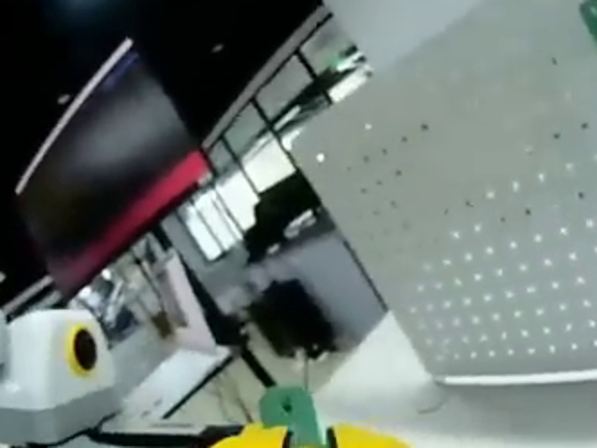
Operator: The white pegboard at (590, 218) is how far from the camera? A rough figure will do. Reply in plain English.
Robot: As far as I can tell, the white pegboard at (590, 218) is 24 centimetres from the camera.
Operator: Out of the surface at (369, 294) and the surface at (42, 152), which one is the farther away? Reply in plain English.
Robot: As for the surface at (369, 294) and the surface at (42, 152), the farther away is the surface at (369, 294).
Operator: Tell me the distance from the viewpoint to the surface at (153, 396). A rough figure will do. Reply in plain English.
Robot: The camera sees the surface at (153, 396) at a depth of 78 centimetres.
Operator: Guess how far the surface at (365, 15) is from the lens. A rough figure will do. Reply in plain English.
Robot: The surface at (365, 15) has a depth from the camera of 259 centimetres.
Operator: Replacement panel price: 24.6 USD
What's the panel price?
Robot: 24.6 USD
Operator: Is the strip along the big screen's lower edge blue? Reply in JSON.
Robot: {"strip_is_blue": false, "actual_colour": "red"}
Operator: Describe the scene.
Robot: This is a tilted, slightly blurry view of an indoor room with a dark ceiling. A pale board full of holes fills much of the right side, and a large screen hangs at the upper left. Windows or glass panels show in the background, and yellow gripper parts with a green piece between them appear at the bottom.
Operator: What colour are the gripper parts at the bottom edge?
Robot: The gripper parts at the bottom edge are yellow.
